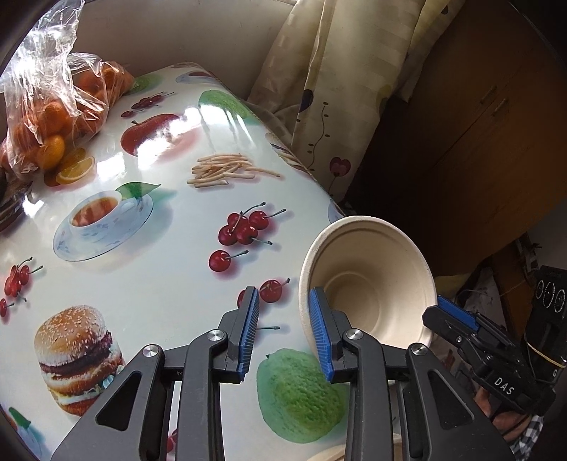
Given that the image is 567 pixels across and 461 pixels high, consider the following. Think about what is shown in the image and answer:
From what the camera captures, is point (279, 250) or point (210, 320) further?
point (279, 250)

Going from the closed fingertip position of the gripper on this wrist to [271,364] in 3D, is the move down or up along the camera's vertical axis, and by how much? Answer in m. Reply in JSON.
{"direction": "down", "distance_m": 0.061}

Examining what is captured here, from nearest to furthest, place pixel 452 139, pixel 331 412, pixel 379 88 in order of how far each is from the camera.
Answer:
pixel 331 412 < pixel 379 88 < pixel 452 139

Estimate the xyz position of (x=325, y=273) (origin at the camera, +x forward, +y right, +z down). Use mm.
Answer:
(175, 36, 29)

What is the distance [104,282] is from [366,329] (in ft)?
0.735

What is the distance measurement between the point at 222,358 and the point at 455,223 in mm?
838

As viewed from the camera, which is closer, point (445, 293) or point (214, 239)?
point (214, 239)

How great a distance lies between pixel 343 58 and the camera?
0.252 metres

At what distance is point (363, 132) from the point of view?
347 millimetres

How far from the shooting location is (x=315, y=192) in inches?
9.26

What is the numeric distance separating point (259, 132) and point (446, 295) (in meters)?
0.903

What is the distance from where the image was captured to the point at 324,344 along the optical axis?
0.256 ft

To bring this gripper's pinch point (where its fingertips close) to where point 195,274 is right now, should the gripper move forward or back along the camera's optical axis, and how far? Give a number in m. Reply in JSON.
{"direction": "forward", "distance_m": 0.027}

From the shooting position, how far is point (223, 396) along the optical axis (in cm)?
12.1

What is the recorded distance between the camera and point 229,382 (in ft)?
0.221

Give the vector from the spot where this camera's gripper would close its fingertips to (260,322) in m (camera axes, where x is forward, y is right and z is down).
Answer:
(0.026, -0.016, 0.030)

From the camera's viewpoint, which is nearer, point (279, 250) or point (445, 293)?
point (279, 250)

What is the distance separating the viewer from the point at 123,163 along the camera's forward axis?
6.92 inches

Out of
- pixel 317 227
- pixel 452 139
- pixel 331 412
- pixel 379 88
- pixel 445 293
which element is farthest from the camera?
pixel 445 293

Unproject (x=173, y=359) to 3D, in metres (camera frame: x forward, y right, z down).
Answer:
(0.067, -0.042, 0.047)

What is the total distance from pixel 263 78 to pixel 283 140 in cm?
18.8

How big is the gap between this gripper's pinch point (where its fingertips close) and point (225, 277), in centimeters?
5.5

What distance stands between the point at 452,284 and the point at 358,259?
79.2cm

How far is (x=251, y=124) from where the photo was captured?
255 millimetres

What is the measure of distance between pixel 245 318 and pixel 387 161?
83.1cm

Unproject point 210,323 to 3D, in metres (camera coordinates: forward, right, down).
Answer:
(0.144, -0.052, 0.062)

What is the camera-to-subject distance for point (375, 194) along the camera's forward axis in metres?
0.819
